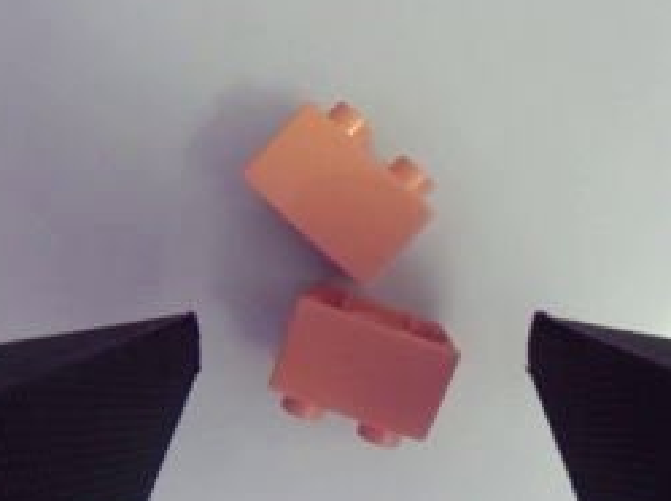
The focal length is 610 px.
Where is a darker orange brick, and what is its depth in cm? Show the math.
Position in the image: (365, 356)
Endpoints: (286, 333), (442, 394)
Apparent size = sqrt((442 - 286)^2 + (394 - 333)^2) = 168 px
Actual size: about 3.1 cm
Distance from the camera = focal length * actual size / apparent size = 610 * 3.1 / 168 = 11.3 cm
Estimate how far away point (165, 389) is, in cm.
9.0
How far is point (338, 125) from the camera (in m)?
0.114
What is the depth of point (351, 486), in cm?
13.5
